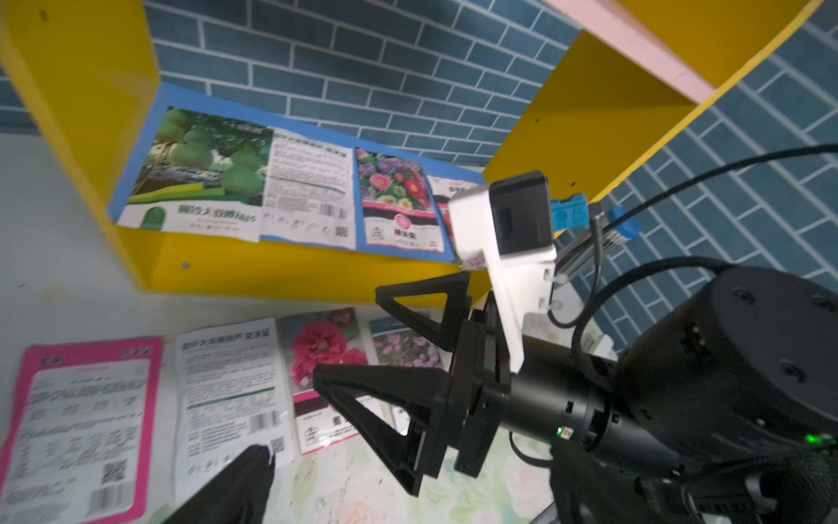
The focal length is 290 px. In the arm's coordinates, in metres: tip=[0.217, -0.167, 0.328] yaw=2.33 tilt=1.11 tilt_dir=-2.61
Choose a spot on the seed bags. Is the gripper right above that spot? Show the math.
Seed bags: pixel (204, 177)
Spot straight below the gripper: (296, 480)
Gap right in the image ≈ -0.161 m
Gap up in the image ≈ 0.251 m
Image right, in the arm's axes = (cos(yaw), sin(yaw)) = (cos(2.33), sin(2.33)) = (-0.688, 0.725)
Image up, in the arm's axes = (-sin(yaw), cos(yaw)) = (-0.725, -0.688)
Move = gap right × image right + gap up × image up = -0.161 × (-0.688, 0.725) + 0.251 × (-0.725, -0.688) = (-0.071, -0.289) m
Goal = tip + move = (0.217, -0.167) + (-0.071, -0.289) = (0.146, -0.456) m
Length of the move = √((-0.071)² + (-0.289)²) = 0.298 m
Lined up (within 0.02 m)? 0.298 ≥ 0.02, so no
